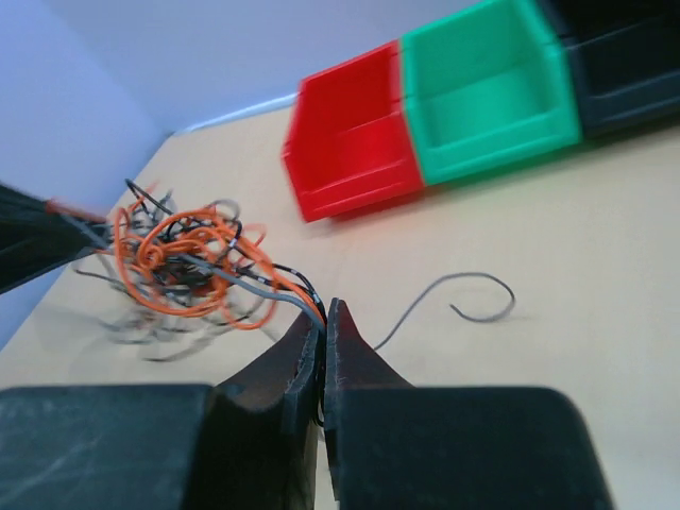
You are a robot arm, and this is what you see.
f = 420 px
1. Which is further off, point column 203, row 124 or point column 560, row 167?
point column 203, row 124
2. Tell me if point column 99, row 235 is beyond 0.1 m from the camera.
yes
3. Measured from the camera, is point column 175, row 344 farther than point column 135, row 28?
no
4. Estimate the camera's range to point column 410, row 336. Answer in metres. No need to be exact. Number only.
0.31
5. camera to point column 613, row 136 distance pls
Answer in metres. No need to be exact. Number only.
0.33
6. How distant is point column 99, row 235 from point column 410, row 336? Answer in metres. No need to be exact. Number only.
0.22
